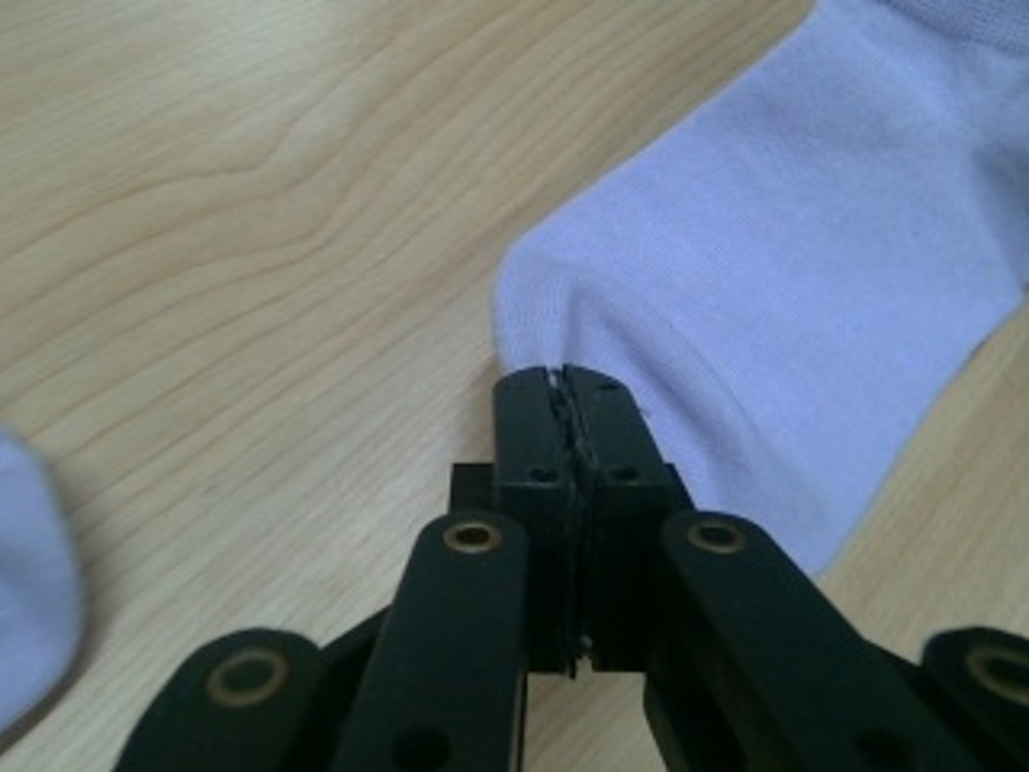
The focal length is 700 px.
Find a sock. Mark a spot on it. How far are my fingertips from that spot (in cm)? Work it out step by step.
Where the fingertips would meet: at (542, 432), depth ~ 11.4 cm
Sock: at (783, 271), depth ~ 16.2 cm
Forward = object depth - fingertip depth = 16.2 - 11.4 = 4.8 cm
Right of the fingertips ~ 6.0 cm
Down from the fingertips ~ -3.4 cm
Total distance = sqrt(forward**2 + right**2 + down**2) = sqrt(4.8**2 + 6.0**2 + (-3.4)**2) = 8.4 cm
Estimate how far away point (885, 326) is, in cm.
16.3
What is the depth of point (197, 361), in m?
0.15
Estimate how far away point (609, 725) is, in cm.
12.6
